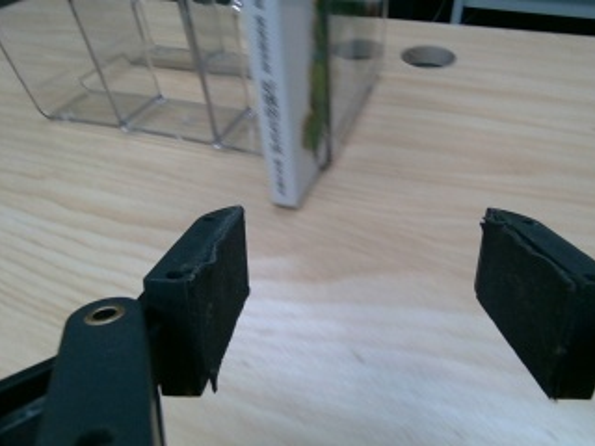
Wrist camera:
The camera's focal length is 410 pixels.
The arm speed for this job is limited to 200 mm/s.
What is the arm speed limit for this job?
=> 200 mm/s
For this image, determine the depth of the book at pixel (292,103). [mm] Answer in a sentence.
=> The camera is 188 mm from the book at pixel (292,103).
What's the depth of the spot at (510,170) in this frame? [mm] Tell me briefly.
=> About 241 mm from the camera.
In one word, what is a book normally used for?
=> reading
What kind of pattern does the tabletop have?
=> light wood grain
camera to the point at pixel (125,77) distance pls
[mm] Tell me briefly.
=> Depth: 292 mm.
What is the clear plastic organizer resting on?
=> a wooden table
